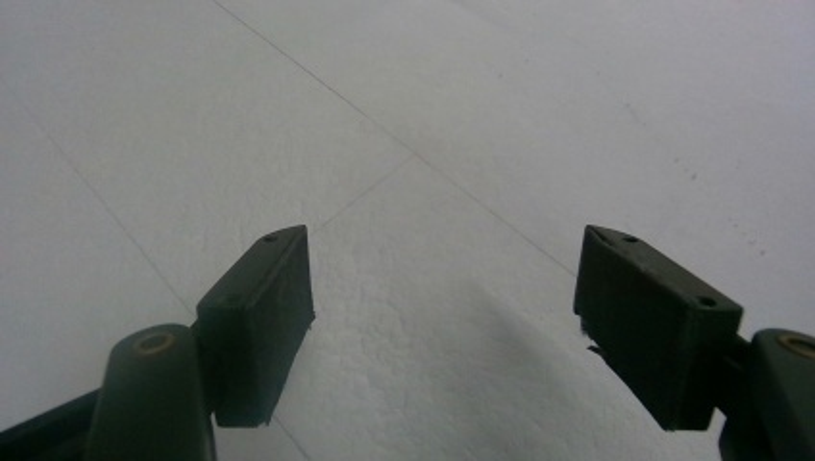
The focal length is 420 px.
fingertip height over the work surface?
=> 0.9 inches.
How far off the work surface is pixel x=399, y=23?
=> 0.0 inches.
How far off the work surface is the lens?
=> 4.8 inches.
